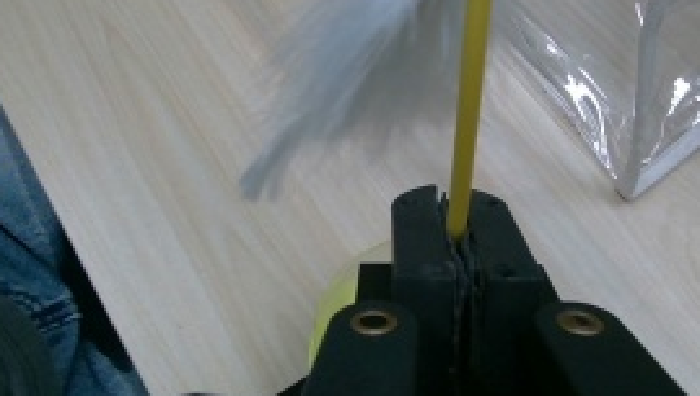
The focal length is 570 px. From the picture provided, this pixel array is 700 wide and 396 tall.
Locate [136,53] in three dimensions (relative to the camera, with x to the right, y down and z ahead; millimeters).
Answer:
(-118, -81, 324)

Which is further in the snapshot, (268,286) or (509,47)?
(509,47)

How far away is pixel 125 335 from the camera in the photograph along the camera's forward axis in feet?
0.873

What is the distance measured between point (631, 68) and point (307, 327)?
22.6 centimetres

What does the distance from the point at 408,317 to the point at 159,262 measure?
22.7 cm

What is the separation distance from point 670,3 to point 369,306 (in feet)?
1.096

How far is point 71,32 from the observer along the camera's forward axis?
1.087 feet

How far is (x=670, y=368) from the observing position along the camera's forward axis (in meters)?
0.246

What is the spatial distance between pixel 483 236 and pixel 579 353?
0.029m

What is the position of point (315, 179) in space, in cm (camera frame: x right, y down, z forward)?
(-1.7, -0.9, 28.9)

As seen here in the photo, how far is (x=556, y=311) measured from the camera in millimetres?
72

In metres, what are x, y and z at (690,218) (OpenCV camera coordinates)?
(0.173, 0.011, 0.271)

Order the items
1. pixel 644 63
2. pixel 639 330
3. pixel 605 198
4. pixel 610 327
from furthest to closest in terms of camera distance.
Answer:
pixel 644 63
pixel 605 198
pixel 639 330
pixel 610 327

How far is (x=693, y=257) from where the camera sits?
0.867 ft

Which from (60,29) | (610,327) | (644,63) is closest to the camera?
(610,327)

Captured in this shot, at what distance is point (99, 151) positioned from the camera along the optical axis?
302mm

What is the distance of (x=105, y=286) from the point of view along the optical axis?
0.903ft

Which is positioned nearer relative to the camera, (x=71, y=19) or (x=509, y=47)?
(x=509, y=47)

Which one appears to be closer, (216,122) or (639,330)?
(639,330)

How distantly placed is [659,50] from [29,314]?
1.206 feet

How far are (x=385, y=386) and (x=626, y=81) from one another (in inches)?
11.66

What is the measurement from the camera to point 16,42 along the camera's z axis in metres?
0.330

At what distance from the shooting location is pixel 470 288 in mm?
84
